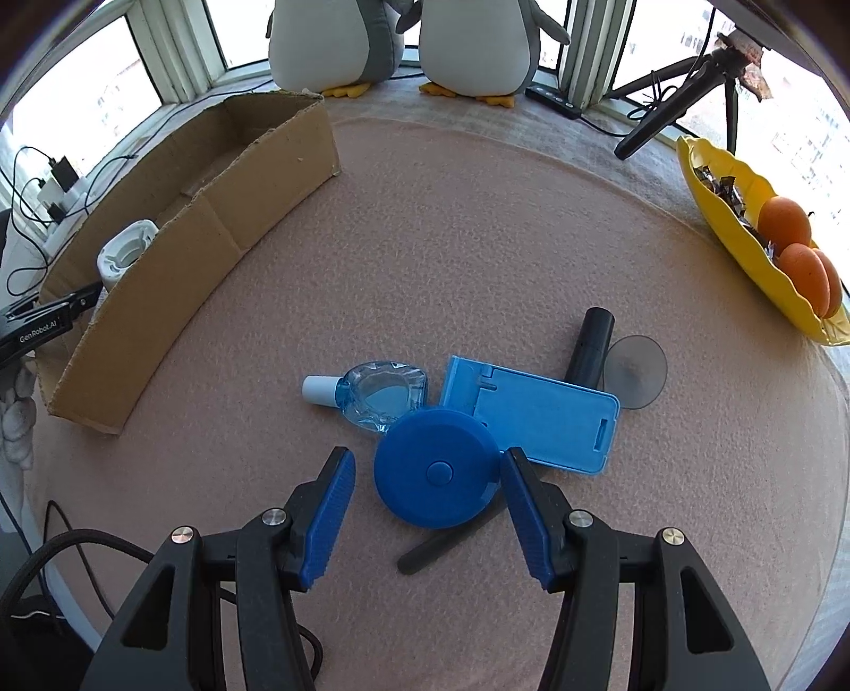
Write the position of the small blue bottle relative to the camera as x, y, z, in mm, using the axes x right, y down, z forward. (-21, 10, 138)
